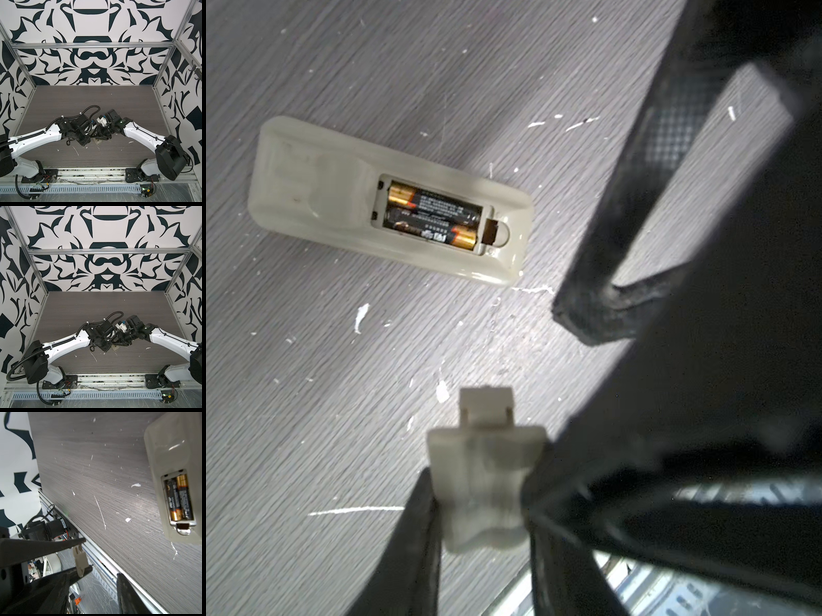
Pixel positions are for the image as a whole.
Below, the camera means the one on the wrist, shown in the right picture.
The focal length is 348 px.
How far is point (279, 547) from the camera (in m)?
0.195
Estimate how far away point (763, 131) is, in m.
0.216
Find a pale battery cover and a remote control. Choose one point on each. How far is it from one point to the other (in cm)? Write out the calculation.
Pale battery cover: at (480, 468), depth ≈ 6.9 cm
Remote control: at (317, 193), depth ≈ 15.6 cm
Offset across the image ≈ 10.4 cm
Depth offset = 15.6 − 6.9 = 8.7 cm
Total distance = √(offset across the image² + depth offset²) = √(10.4² + 8.7²) = 13.6 cm
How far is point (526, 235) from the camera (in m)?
0.180
